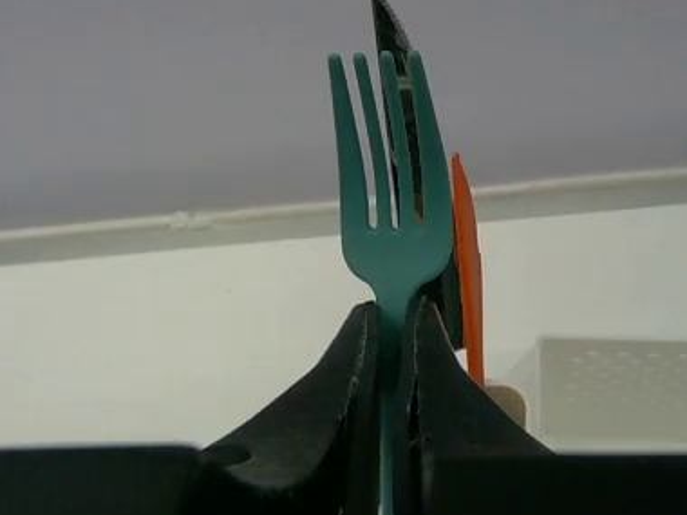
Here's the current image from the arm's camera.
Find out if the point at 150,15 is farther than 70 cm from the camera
No.
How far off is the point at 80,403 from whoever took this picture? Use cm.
Roughly 41.7 cm.
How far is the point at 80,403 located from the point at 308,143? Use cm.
Roughly 20.0 cm.
